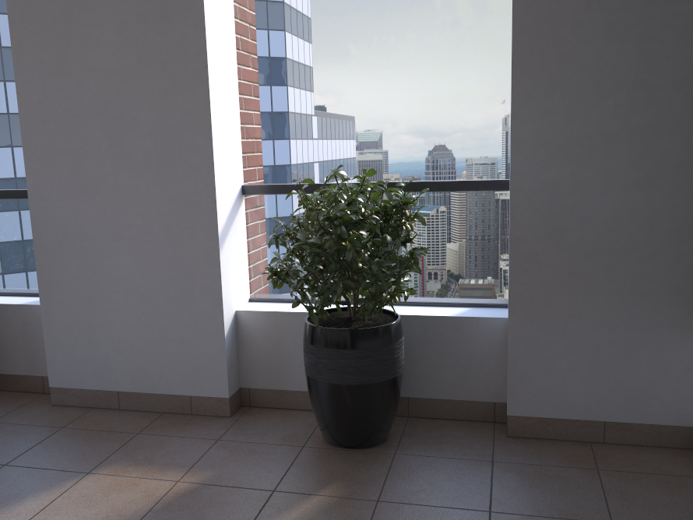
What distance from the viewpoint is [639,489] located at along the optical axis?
255 centimetres

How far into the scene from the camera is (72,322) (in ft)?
11.3

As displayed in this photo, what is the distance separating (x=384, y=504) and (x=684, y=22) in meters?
2.09

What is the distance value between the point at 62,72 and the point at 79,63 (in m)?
0.10

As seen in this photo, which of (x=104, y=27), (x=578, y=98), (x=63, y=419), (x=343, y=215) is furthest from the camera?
(x=63, y=419)

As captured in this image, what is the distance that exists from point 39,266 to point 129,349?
0.62 m

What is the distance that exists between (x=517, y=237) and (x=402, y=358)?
0.70 meters

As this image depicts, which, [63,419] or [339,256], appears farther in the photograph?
[63,419]

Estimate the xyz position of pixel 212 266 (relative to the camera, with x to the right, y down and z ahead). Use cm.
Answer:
(-63, 3, 321)

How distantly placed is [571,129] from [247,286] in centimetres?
173

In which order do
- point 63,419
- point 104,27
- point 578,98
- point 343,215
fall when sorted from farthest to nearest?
point 63,419 → point 104,27 → point 578,98 → point 343,215

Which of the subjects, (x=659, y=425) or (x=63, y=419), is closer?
(x=659, y=425)

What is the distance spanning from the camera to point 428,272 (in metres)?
3.34

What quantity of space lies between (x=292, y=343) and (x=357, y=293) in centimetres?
52

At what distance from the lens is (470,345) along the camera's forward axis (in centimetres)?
316

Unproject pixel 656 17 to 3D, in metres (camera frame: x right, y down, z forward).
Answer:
(1.16, -0.91, 2.64)

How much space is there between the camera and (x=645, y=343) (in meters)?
2.84

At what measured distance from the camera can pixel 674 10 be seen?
2619 millimetres

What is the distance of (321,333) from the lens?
2.84 metres

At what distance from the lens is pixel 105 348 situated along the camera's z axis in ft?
11.2

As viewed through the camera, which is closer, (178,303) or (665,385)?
(665,385)

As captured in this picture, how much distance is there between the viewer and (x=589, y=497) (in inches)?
98.4

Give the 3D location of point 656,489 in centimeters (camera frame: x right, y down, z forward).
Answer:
(114, 84, 255)
